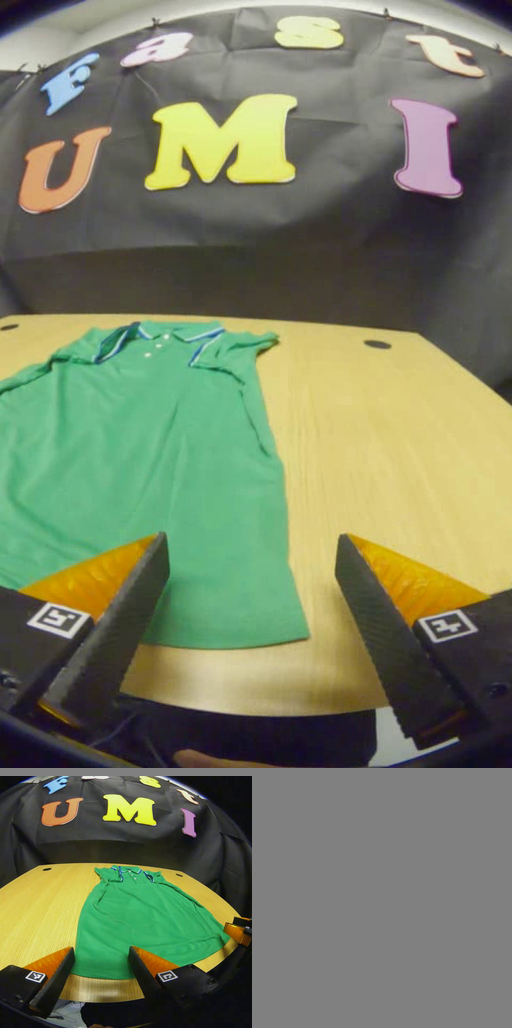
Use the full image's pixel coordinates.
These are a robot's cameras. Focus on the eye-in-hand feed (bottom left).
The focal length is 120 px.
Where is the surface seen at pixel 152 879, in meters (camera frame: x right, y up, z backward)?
(0.113, 0.102, -0.448)

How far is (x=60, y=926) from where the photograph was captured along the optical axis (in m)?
0.194

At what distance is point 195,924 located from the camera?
250 mm

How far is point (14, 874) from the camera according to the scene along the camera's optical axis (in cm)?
49.1

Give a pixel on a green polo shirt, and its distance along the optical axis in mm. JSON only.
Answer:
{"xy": [139, 923], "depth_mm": 236}

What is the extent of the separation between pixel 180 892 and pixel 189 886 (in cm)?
17.2

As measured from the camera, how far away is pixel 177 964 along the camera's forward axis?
0.508 ft

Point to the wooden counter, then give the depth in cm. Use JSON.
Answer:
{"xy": [26, 912], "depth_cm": 19.9}

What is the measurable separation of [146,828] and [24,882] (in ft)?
2.487

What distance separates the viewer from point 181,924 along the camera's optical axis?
0.246 m

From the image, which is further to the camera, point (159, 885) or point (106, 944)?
point (159, 885)

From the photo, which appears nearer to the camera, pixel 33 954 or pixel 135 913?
pixel 33 954

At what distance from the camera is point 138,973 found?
104 mm

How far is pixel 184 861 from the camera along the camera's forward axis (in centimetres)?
71.0

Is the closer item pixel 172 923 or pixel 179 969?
pixel 179 969

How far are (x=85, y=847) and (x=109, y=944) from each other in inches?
25.84

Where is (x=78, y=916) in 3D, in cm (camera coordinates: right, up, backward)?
(-10.2, -3.7, -22.8)

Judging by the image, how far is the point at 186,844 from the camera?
0.634 meters

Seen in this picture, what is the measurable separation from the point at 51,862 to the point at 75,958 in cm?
74.1
